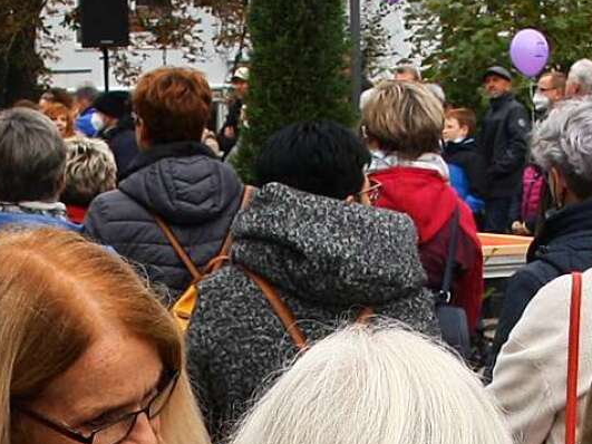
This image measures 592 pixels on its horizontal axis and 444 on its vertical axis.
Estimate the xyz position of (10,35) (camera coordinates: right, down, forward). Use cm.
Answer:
(-515, -337, 3200)

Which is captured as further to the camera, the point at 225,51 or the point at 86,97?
the point at 225,51

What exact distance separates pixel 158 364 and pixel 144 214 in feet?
9.53

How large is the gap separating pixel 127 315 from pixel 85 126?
627 inches

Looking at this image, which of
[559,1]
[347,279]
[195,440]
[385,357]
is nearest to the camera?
[385,357]

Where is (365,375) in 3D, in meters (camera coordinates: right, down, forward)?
(0.08, 0.17, 1.98)

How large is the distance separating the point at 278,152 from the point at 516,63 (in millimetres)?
12430

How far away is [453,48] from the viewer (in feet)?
60.5

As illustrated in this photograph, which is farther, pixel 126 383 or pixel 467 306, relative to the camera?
pixel 467 306

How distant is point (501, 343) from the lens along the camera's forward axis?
14.4 ft

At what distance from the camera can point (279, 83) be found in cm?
1064

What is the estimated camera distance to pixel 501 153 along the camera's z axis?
14376 millimetres

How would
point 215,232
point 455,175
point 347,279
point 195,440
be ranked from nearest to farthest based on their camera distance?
1. point 195,440
2. point 347,279
3. point 215,232
4. point 455,175

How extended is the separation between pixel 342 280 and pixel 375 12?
30.7 metres

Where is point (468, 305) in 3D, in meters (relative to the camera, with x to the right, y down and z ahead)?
(0.59, 0.29, 6.10)

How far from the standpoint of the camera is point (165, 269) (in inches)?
207

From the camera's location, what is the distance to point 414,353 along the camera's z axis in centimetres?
203

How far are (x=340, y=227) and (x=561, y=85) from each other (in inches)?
364

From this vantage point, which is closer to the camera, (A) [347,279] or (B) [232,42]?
(A) [347,279]

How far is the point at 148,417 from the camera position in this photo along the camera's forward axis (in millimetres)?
2393

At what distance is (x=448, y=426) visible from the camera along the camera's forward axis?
6.36 feet

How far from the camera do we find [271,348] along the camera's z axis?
4.30 m

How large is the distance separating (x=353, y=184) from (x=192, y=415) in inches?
81.3
